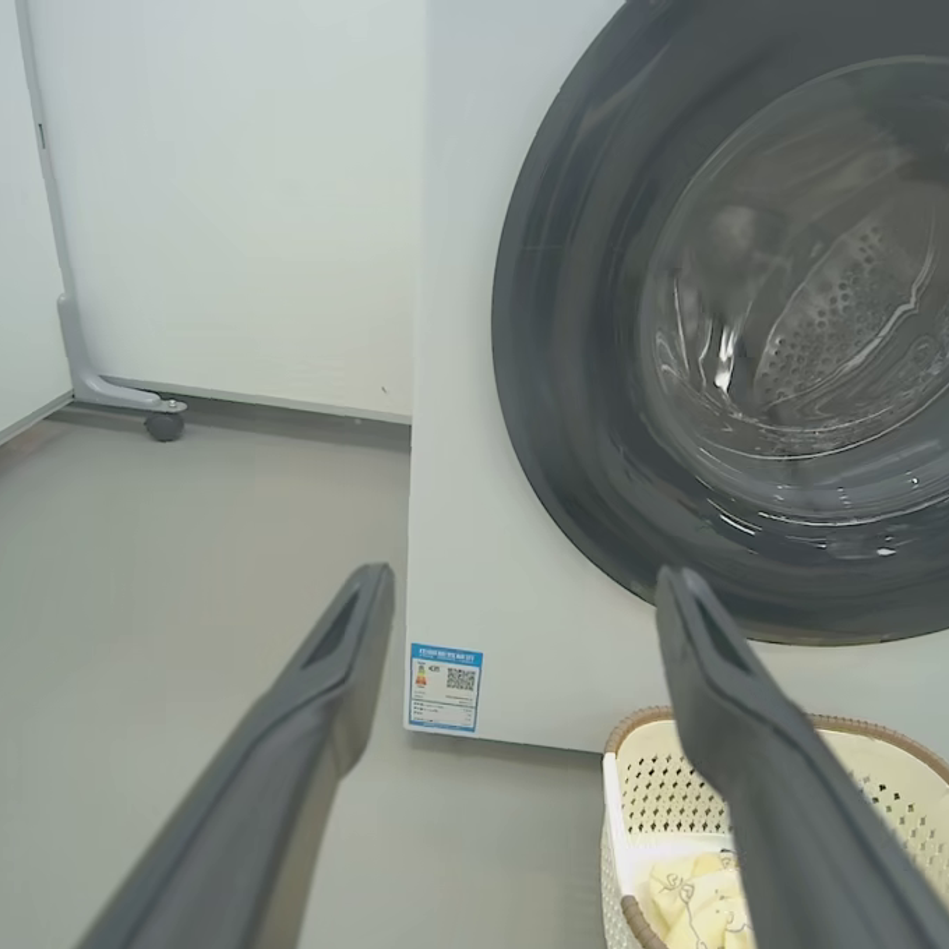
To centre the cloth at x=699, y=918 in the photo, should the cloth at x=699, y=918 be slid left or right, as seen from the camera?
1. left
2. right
1.
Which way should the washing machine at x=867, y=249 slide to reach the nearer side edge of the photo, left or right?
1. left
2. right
2.
